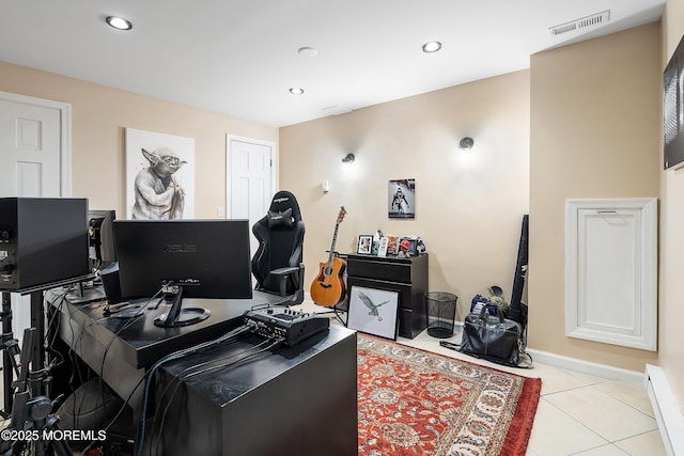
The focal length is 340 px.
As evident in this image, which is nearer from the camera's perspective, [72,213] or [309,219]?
[72,213]

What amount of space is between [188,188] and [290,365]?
3.57 metres

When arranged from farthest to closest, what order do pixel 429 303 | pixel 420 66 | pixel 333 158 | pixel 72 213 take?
pixel 333 158
pixel 429 303
pixel 420 66
pixel 72 213

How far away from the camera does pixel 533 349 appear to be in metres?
2.79

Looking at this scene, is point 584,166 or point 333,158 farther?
point 333,158

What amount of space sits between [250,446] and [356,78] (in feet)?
10.2

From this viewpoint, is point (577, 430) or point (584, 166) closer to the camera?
point (577, 430)

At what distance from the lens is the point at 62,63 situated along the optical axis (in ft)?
9.59

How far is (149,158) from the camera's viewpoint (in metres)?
3.78

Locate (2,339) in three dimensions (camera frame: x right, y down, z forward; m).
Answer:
(-1.56, 0.51, 1.55)

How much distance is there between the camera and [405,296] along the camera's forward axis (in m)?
3.35

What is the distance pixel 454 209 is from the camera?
3.53 meters

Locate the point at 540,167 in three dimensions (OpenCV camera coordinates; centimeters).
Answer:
(161, -49, 274)

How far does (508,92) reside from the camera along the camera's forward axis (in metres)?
3.16

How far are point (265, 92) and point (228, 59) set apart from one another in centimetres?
78

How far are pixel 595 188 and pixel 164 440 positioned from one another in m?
3.02

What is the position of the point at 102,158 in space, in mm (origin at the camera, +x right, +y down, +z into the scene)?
(-2456, -711, 3459)

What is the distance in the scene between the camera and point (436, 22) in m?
2.32

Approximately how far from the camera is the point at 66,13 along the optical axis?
220 cm

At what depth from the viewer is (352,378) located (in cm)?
139

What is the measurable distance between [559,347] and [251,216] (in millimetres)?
3891

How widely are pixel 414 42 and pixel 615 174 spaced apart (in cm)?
176

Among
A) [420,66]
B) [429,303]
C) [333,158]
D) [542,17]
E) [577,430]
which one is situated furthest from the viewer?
[333,158]
